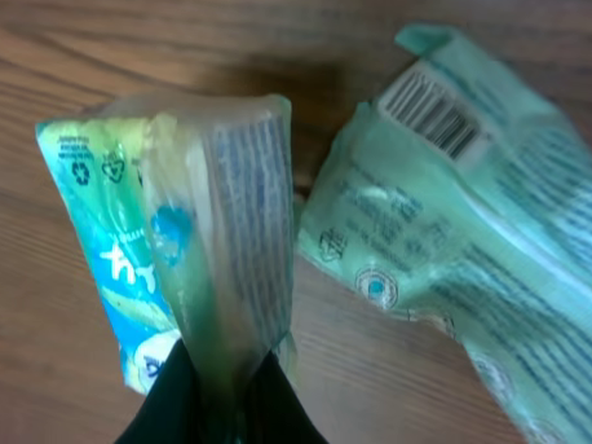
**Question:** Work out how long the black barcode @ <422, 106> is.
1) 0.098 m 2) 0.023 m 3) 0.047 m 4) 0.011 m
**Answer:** 2)

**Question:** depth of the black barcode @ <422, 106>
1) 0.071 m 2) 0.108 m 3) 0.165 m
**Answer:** 2)

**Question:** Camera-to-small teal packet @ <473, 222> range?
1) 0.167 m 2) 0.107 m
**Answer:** 2)

